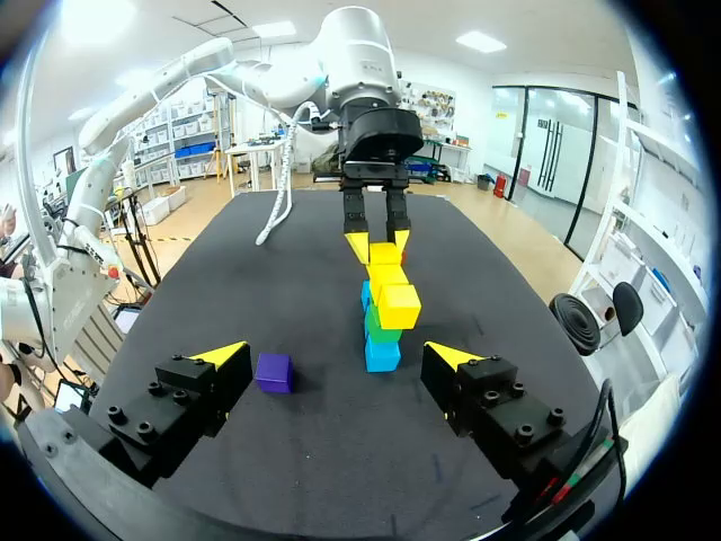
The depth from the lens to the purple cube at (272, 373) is 0.19 m.
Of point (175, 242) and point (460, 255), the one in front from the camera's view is point (460, 255).
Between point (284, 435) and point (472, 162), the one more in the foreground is point (284, 435).
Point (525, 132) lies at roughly 2.89 m from the camera.
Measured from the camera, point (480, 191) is 3.84 m away.
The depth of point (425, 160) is 3.72 m.
